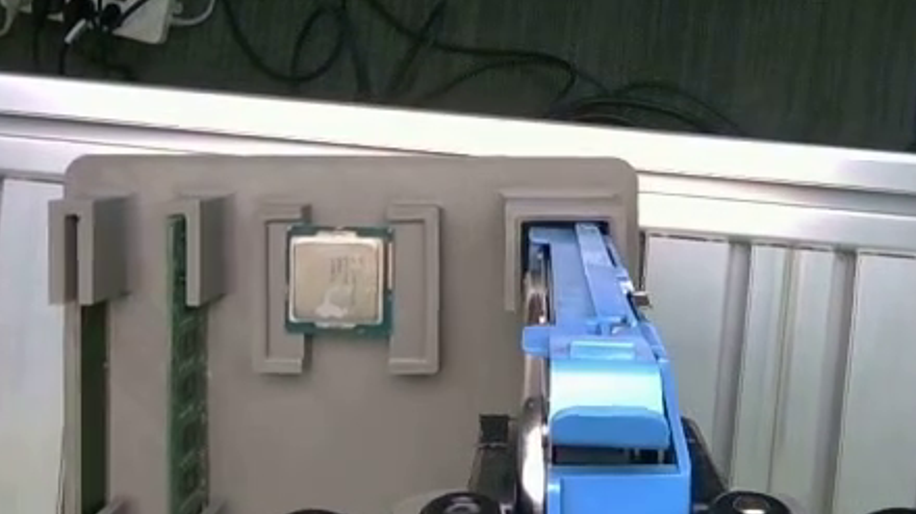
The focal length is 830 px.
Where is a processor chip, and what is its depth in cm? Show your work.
Pixel: (334, 263)
Opposite edges: (288, 278), (388, 278)
Size in the image = 388 - 288 = 100 px
True size ≈ 3.4 cm
Distance from the camera = focal length · true size / size in the image = 830 · 3.4 / 100 = 28.2 cm
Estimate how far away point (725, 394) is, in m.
0.30
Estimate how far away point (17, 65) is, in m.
1.10
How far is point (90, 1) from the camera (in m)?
1.09
